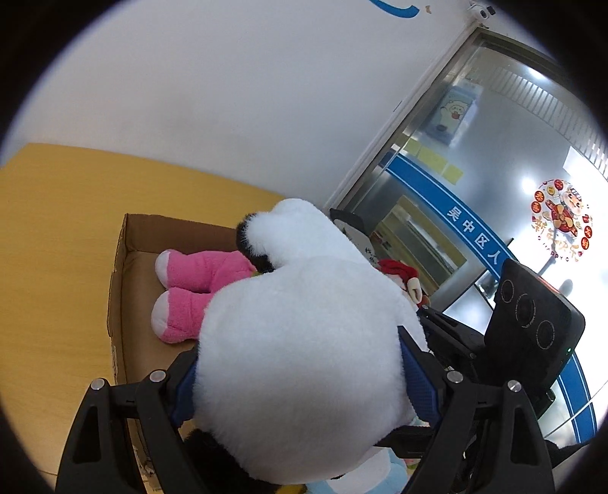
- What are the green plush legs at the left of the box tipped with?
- The legs are pink, with white tips.
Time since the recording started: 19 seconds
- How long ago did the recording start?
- The recording started 19 seconds ago.
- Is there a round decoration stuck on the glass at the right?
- Yes, a round decoration is on the glass at the right.
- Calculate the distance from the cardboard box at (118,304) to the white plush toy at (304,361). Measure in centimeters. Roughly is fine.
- approximately 28 centimeters
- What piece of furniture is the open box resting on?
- Table
